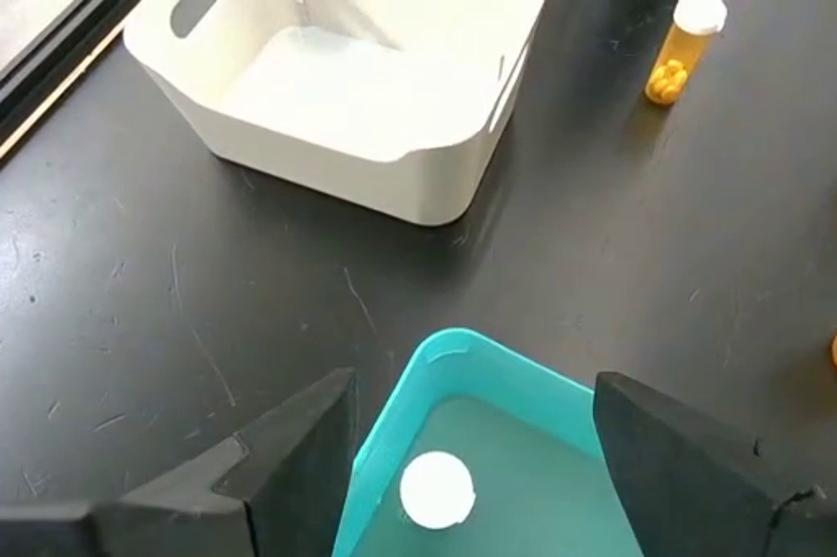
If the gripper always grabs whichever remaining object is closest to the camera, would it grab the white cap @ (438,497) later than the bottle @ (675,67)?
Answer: no
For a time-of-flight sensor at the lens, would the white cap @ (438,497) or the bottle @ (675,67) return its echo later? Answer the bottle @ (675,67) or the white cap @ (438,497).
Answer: the bottle
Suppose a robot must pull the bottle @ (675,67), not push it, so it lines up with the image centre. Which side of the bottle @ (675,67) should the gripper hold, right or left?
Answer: left
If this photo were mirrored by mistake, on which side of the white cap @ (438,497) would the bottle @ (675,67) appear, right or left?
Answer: left
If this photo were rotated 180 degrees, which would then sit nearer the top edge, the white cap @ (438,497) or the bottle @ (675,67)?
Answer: the white cap
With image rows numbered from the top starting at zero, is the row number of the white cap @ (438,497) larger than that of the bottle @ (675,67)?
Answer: yes
